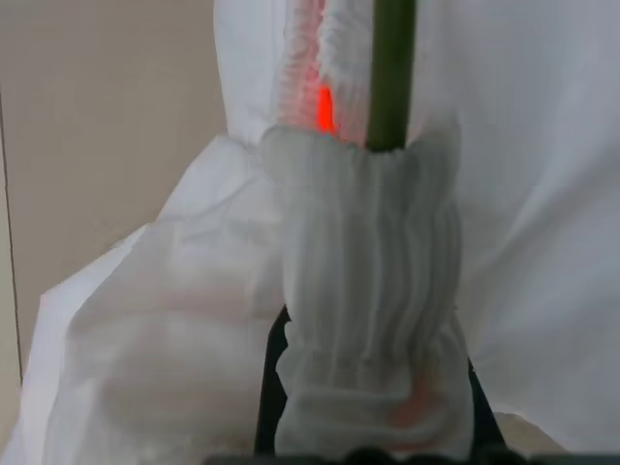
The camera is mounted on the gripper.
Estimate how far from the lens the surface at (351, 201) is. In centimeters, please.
7.7 centimeters.

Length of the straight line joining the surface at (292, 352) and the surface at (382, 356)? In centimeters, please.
1.7 centimeters.

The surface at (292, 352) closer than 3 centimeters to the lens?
No.

